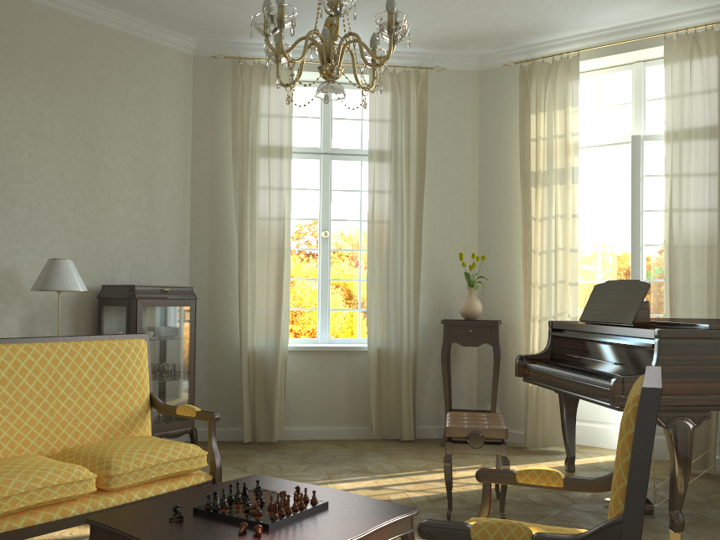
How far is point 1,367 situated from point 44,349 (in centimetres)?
23

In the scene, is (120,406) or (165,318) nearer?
(120,406)

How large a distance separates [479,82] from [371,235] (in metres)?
1.85

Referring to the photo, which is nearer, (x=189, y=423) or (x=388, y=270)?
(x=189, y=423)

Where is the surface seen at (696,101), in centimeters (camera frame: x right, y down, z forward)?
(261, -130, 578)

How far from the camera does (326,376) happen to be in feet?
22.4

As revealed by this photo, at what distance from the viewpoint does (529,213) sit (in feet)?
21.7

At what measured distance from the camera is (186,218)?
669 centimetres

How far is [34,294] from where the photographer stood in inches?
218

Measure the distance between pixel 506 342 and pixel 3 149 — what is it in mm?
4477

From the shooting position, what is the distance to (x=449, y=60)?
7.04 m

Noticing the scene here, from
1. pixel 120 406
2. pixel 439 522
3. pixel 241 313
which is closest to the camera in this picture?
pixel 439 522

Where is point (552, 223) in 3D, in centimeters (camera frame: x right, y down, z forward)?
(167, -41, 645)

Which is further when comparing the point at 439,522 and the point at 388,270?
the point at 388,270

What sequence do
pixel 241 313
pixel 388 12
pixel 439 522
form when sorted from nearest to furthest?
pixel 439 522
pixel 388 12
pixel 241 313

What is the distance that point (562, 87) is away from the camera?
6.44m

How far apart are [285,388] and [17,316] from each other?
2.31 meters

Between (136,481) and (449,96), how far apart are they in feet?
16.2

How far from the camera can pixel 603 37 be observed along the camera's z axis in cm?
636

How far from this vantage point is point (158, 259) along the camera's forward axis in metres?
6.44

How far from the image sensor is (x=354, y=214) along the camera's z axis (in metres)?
7.25

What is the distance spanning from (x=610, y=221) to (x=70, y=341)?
4.76 metres

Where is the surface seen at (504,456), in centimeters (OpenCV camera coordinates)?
(84, 109, 431)
